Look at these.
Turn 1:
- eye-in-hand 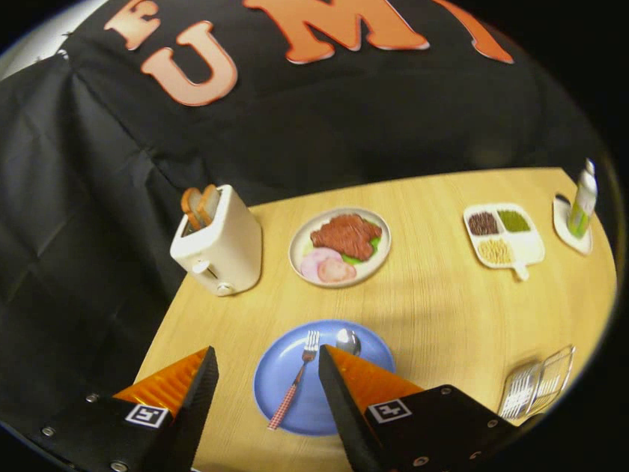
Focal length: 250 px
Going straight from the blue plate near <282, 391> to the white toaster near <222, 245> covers two hundred eighty-six millimetres.
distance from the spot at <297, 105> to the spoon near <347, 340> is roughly six hundred fifteen millimetres
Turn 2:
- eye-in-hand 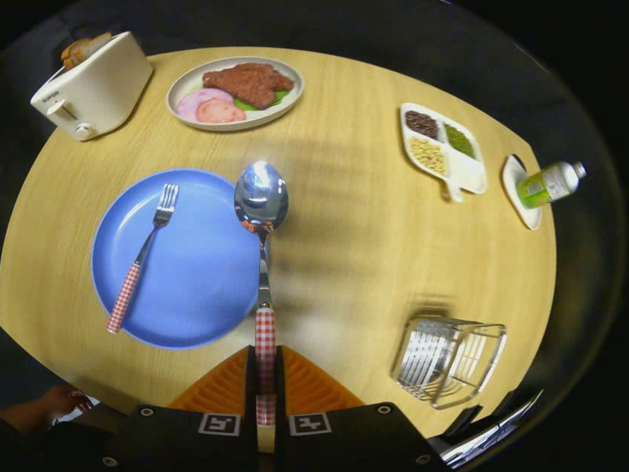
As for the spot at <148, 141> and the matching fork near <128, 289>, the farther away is the spot at <148, 141>.
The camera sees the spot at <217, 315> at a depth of two hundred fifteen millimetres.
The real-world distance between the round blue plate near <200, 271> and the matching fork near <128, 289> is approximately eighty-one millimetres.
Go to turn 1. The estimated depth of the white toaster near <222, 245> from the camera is three hundred ninety-three millimetres.
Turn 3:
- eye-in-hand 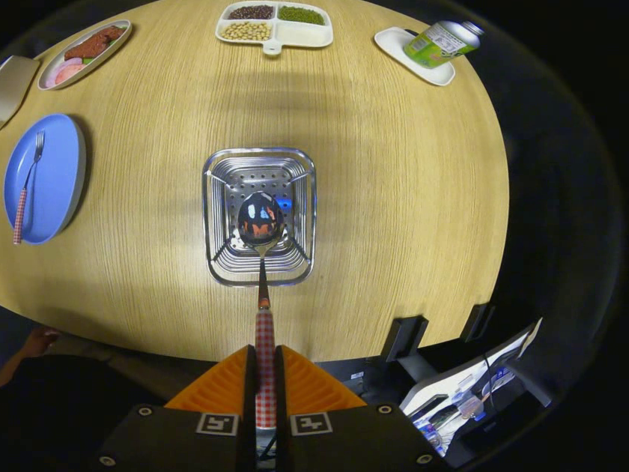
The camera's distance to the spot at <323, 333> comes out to two hundred ninety-six millimetres.
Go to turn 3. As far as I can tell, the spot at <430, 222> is two hundred ninety-two millimetres from the camera.
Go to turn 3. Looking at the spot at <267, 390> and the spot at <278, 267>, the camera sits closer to the spot at <267, 390>.
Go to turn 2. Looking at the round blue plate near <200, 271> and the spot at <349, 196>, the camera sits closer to the round blue plate near <200, 271>.
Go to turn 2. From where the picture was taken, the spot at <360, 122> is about three hundred thirteen millimetres away.
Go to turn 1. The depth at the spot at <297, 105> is five hundred sixty millimetres.
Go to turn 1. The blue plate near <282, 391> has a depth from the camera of two hundred seventy-eight millimetres.
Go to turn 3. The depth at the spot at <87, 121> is one hundred eighty millimetres.
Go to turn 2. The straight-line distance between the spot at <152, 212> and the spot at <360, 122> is three hundred four millimetres.
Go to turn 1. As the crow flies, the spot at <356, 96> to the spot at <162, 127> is six hundred eighteen millimetres.
